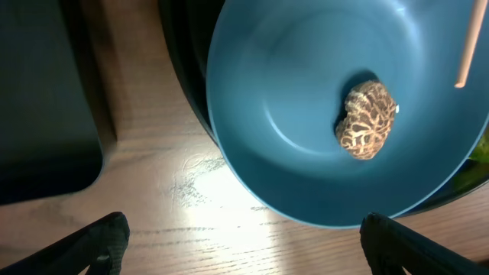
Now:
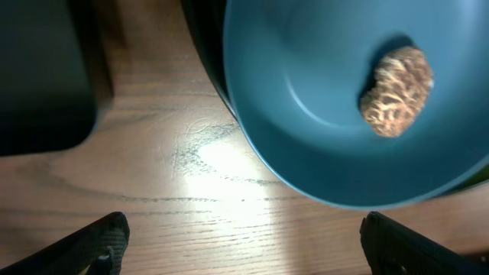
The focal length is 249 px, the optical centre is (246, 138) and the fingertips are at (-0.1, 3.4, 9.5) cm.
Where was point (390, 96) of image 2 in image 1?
[359, 124]
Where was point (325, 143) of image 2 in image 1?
[308, 170]
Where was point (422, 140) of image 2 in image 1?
[395, 160]
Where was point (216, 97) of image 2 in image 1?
[206, 134]
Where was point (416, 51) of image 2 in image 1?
[377, 84]
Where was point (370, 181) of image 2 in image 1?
[351, 201]
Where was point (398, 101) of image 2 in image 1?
[367, 129]
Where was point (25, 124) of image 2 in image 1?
[40, 171]
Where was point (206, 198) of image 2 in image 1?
[204, 227]
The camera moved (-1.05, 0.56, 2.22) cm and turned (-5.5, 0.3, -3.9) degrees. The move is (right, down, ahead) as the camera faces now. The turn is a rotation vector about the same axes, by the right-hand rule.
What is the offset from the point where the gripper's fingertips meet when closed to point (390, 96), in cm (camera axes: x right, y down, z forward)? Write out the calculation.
Same point in image 1: (359, 124)
Lens distortion: small
Without the rotation = (359, 124) rotated by (5.5, -0.3, 3.9) degrees = (360, 108)
Disparity in x = 360 − 390 = -30 px
Pixels from centre = 360 − 246 = 114 px
Depth = (focal length × move right − pixels from centre × move ahead) / disparity = (249 × (-1.05) − 114 × 2.22) / (-30) = (-261.45 − 253.08) / (-30) = -514.53 / (-30) = 17.2 cm
Right of the camera = (x − centre x) × depth / focal length = (390 − 246) × 17.2 / 249 = 9.9 cm
Down from the camera = (y − centre y) × depth / focal length = (96 − 138) × 17.2 / 249 = -2.9 cm
Offset = (right, down, depth) − fingertips = (9.9, -2.9, 17.2) − (-0.1, 3.4, 9.5) = (10.0, -6.3, 7.7) cm
Between the fingers? no
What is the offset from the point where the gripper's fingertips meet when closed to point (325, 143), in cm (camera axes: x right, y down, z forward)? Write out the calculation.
Same point in image 1: (308, 170)
Lens distortion: small
Without the rotation = (308, 170) rotated by (5.5, -0.3, 3.9) degrees = (305, 150)
Disparity in x = 305 − 325 = -20 px
Pixels from centre = 305 − 246 = 59 px
Depth = (focal length × move right − pixels from centre × move ahead) / disparity = (249 × (-1.05) − 59 × 2.22) / (-20) = (-261.45 − 130.98) / (-20) = -392.43 / (-20) = 19.6 cm
Right of the camera = (x − centre x) × depth / focal length = (325 − 246) × 19.6 / 249 = 6.2 cm
Down from the camera = (y − centre y) × depth / focal length = (143 − 138) × 19.6 / 249 = 0.4 cm
Offset = (right, down, depth) − fingertips = (6.2, 0.4, 19.6) − (-0.1, 3.4, 9.5) = (6.3, -3.0, 10.1) cm
Between the fingers? no
